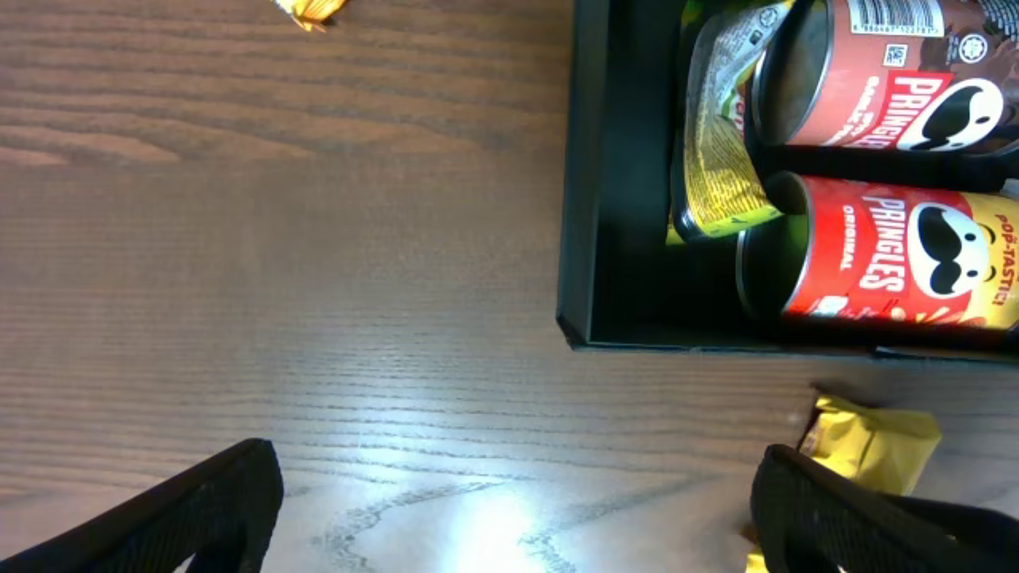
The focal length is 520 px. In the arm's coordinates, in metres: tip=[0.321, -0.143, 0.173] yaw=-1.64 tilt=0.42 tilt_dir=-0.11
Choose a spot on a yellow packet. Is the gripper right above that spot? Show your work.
Yellow packet: at (871, 444)
Where the gripper would land: (505, 336)
Offset right in the image ≈ 0.184 m
Offset up in the image ≈ -0.050 m
Image right, in the arm's axes = (cos(yaw), sin(yaw)) = (cos(-1.64), sin(-1.64)) = (-0.069, -0.998)
Image up, in the arm's axes = (-sin(yaw), cos(yaw)) = (0.998, -0.069)
Move = offset right × image right + offset up × image up = 0.184 × (-0.069, -0.998) + (-0.050) × (0.998, -0.069) = (-0.063, -0.180) m
Goal = tip + move = (0.321, -0.143) + (-0.063, -0.180) = (0.258, -0.323) m
Distance to move = √((-0.063)² + (-0.180)²) = 0.191 m
Lined up (within 0.02 m)? 0.191 ≥ 0.02, so no
